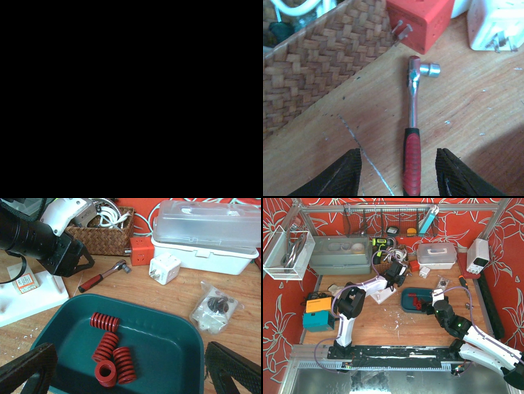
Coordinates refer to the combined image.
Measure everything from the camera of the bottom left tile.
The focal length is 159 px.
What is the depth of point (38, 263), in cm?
45.9
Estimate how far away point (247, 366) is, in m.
0.06
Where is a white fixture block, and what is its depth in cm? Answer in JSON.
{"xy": [36, 296], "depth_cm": 35.9}
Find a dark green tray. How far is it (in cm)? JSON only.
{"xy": [171, 320], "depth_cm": 27.5}
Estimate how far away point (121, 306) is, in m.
0.29
